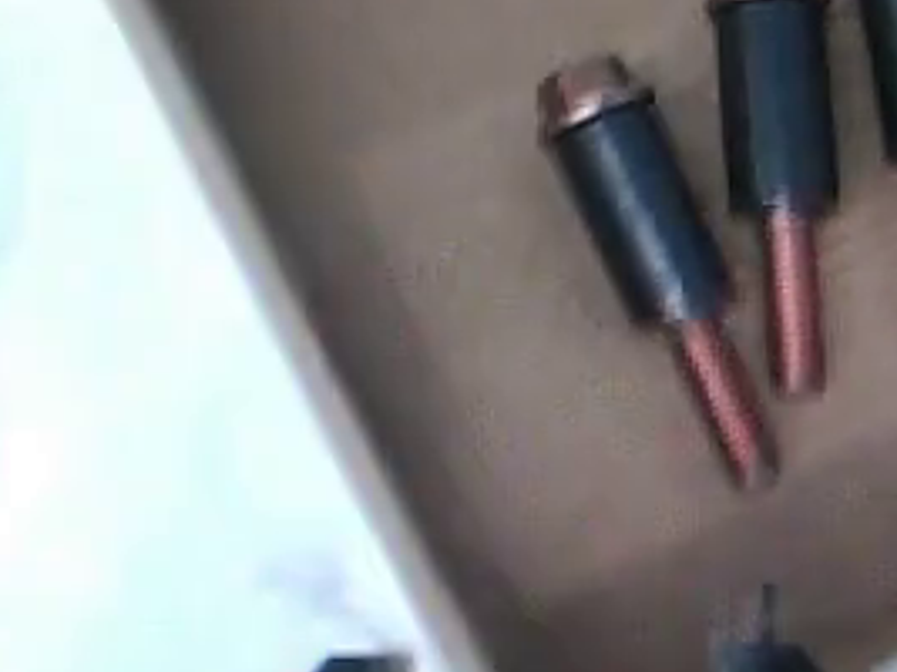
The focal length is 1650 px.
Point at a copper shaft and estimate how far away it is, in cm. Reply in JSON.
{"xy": [707, 357], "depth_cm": 27.9}
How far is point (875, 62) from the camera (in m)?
0.291
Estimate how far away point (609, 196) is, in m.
0.275
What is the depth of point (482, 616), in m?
0.277
